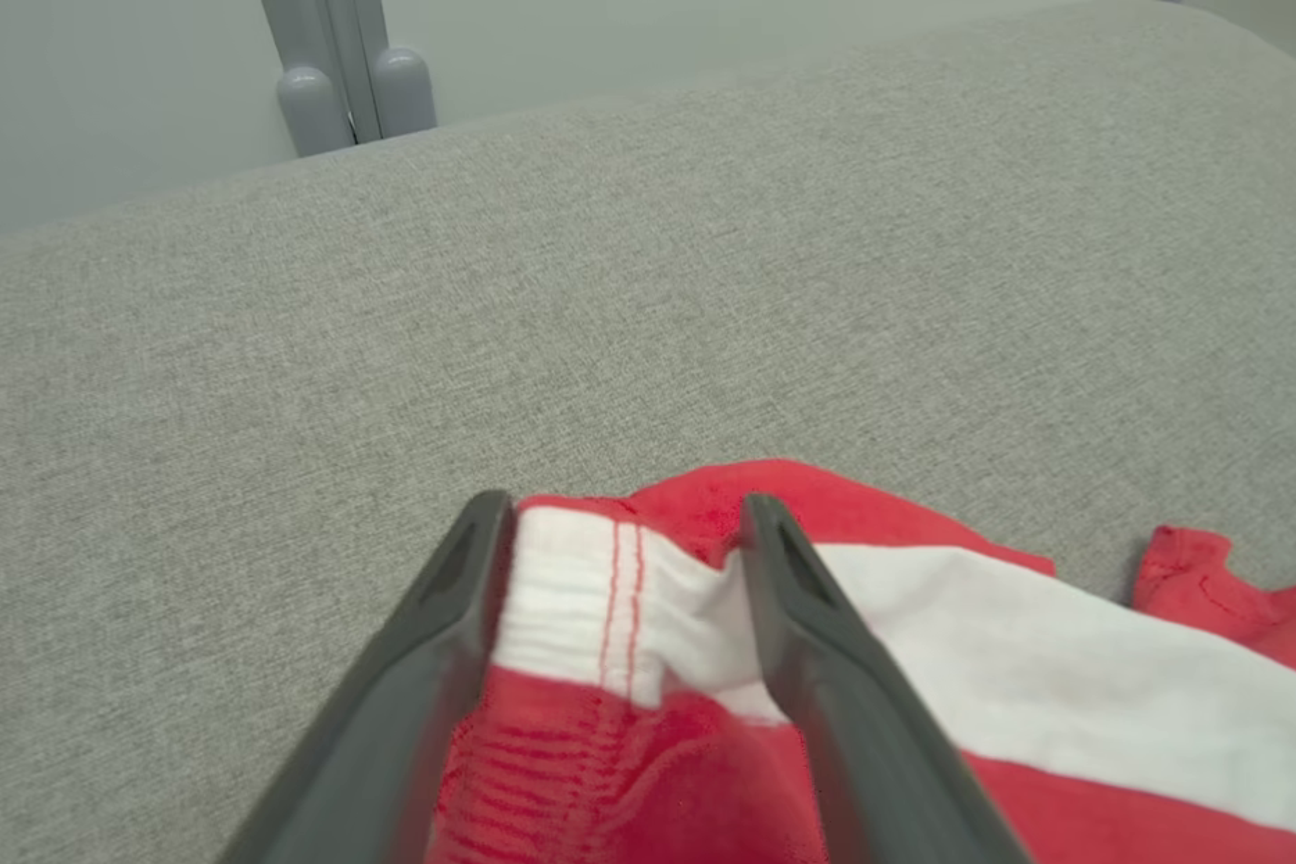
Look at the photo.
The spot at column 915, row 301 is 0 cm above the work surface.
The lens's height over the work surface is 15 cm.
